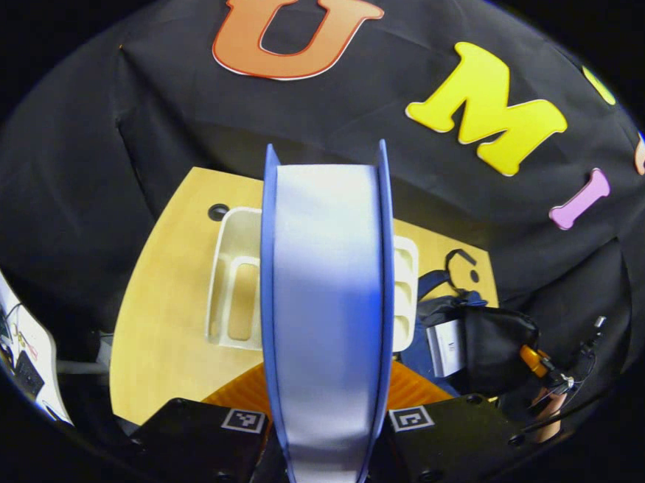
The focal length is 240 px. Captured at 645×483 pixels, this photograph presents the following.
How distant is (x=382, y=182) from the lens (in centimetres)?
8.7

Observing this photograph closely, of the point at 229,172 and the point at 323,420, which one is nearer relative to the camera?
the point at 323,420

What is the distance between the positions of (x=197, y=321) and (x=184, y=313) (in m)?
0.033

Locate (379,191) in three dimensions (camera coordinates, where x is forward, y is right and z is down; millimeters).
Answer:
(89, 23, -23)

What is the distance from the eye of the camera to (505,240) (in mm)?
586

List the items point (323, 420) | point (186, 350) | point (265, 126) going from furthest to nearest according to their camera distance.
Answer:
point (265, 126) > point (186, 350) > point (323, 420)

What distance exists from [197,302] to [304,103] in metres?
0.488

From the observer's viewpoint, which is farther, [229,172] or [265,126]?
[229,172]

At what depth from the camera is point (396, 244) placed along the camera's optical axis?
1.270ft

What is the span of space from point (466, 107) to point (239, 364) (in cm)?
70.9

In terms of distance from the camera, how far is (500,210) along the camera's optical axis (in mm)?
530

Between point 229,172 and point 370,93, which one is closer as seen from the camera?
point 370,93

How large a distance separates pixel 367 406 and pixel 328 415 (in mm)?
18

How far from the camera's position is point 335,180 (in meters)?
0.091

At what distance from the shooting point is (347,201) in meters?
0.089

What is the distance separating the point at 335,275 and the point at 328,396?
57mm

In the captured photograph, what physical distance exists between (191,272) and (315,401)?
17.11 inches

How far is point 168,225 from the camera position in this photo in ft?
1.476

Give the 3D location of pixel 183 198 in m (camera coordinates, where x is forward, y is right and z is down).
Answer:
(0.499, -0.346, -0.126)

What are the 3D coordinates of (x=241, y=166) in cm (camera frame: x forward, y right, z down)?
(55.1, -20.9, -22.2)

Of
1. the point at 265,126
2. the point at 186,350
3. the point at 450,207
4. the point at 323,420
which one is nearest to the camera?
the point at 323,420

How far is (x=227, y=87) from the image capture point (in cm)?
34.4

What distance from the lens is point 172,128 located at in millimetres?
421
